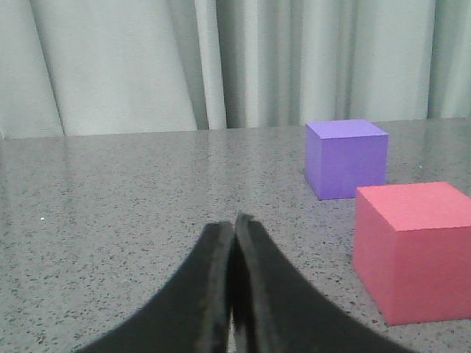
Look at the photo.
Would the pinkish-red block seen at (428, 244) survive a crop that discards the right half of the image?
No.
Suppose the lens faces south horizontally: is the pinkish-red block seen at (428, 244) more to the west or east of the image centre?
West.
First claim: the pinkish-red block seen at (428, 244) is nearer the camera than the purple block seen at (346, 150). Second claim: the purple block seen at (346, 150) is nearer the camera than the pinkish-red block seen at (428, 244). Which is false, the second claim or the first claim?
The second claim.
